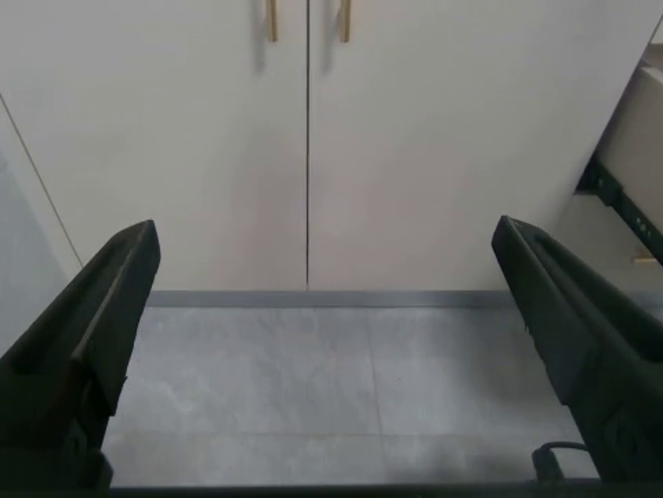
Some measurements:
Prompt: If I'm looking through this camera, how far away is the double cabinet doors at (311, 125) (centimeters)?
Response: Roughly 64.3 cm.

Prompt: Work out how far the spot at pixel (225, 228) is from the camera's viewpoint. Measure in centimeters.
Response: Roughly 76.8 cm.

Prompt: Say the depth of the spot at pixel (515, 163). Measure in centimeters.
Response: Roughly 71.2 cm.

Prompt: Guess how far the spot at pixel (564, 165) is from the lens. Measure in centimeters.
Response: Roughly 72.0 cm.

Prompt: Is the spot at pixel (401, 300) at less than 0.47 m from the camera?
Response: No.

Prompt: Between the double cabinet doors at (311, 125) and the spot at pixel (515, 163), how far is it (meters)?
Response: Roughly 0.321 m.

